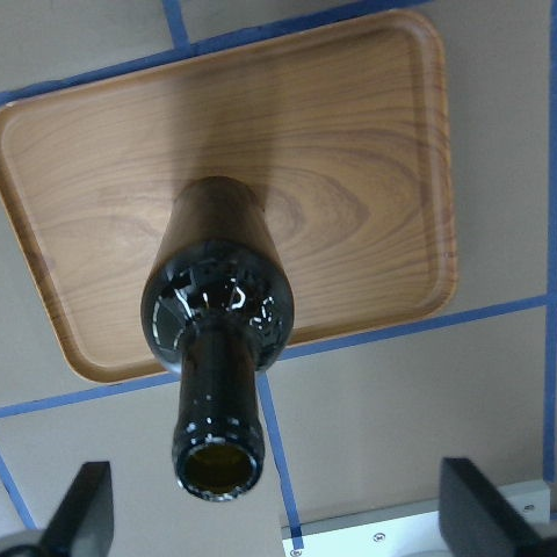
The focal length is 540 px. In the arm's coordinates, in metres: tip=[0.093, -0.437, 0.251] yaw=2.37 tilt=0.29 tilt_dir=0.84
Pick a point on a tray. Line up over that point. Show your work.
Tray: pixel (326, 116)
Spot straight below the gripper: (271, 464)
Offset right in the image ≈ 0.057 m
Offset up in the image ≈ 0.078 m
Image right, in the arm's axes = (cos(yaw), sin(yaw)) = (cos(2.37), sin(2.37)) = (-0.717, 0.697)
Image up, in the arm's axes = (-sin(yaw), cos(yaw)) = (-0.697, -0.717)
Move = offset right · image right + offset up · image up = 0.057 · (-0.717, 0.697) + 0.078 · (-0.697, -0.717) = (-0.095, -0.016) m
New position = tip + move = (0.093, -0.437) + (-0.095, -0.016) = (-0.002, -0.453) m
Distance to move = √((-0.095)² + (-0.016)²) = 0.096 m
Lined up before moving (within 0.02 m)? 0.096 ≥ 0.02, so no
